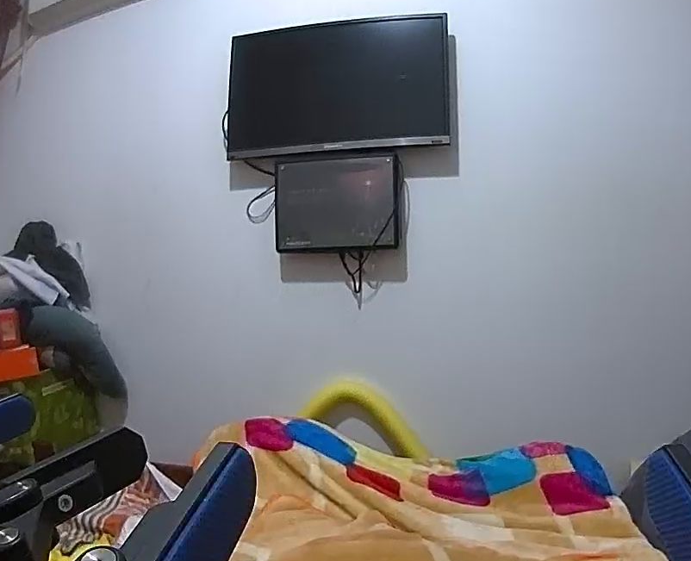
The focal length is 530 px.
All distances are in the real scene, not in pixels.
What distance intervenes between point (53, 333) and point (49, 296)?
15.6 centimetres

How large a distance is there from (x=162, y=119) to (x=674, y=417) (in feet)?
6.79

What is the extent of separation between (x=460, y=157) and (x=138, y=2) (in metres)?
1.44

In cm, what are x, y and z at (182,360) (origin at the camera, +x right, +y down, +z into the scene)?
(-59.4, 27.7, 184.3)

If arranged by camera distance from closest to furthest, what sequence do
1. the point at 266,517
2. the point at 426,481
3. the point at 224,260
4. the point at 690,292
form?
the point at 266,517
the point at 426,481
the point at 690,292
the point at 224,260

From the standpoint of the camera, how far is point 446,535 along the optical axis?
2.466ft

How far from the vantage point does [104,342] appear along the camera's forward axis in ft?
6.29

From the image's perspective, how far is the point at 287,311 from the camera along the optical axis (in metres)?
1.74

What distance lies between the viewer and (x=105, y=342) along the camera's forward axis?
1917 mm

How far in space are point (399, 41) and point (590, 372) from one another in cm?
120.6

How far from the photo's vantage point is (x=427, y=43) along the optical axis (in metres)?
1.52

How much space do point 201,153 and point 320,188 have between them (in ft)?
1.60

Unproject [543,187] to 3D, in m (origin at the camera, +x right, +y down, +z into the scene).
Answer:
(0.597, -0.293, 1.539)

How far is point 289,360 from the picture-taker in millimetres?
1752

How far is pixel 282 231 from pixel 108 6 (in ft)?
4.29

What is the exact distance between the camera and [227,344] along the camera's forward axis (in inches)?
70.82

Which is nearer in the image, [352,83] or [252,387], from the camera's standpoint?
[352,83]

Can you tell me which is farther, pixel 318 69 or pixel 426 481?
pixel 318 69

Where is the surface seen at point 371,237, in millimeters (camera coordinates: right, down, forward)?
(77, -129, 1595)

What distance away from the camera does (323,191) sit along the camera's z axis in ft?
5.30

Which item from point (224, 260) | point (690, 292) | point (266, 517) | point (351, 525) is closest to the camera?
point (351, 525)

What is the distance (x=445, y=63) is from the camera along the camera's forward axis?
4.961 ft

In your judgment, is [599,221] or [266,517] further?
[599,221]
